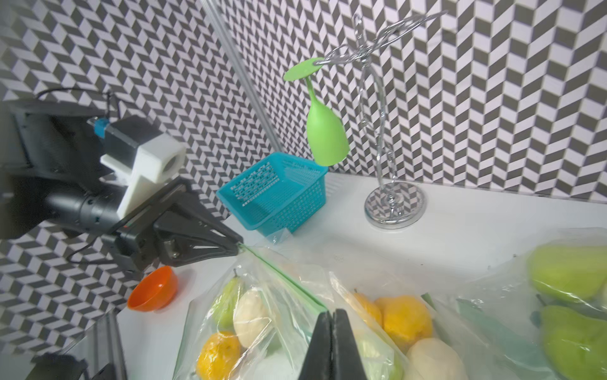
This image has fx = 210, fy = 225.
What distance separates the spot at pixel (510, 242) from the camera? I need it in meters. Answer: 0.372
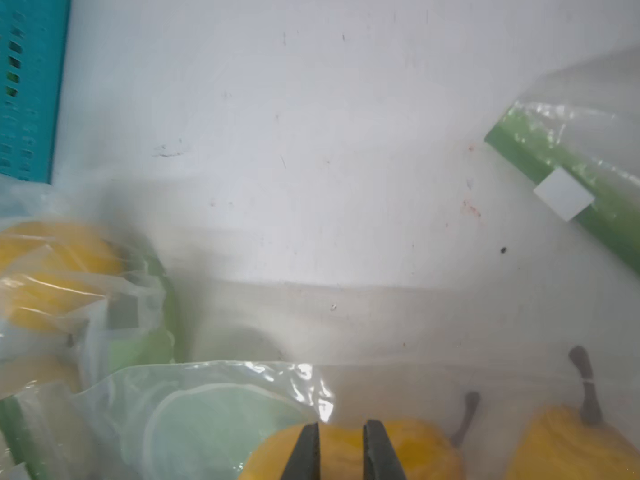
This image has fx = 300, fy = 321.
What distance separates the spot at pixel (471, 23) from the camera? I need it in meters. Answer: 0.124
